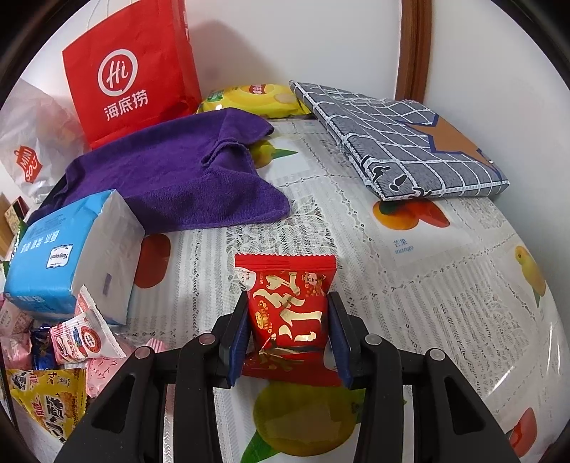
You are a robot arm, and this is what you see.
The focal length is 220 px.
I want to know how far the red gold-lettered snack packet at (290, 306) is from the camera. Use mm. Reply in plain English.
I'd estimate 97 mm.
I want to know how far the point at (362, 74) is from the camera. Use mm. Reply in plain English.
I'd estimate 369 mm.
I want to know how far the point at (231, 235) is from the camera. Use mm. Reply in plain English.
I'd estimate 158 mm.
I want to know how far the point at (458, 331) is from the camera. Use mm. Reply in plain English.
I'd estimate 102 mm.
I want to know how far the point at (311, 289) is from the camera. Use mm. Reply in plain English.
I'd estimate 104 mm.
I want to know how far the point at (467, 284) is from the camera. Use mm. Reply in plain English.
I'd estimate 123 mm.
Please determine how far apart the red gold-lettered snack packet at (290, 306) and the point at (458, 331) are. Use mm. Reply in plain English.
I get 112 mm.
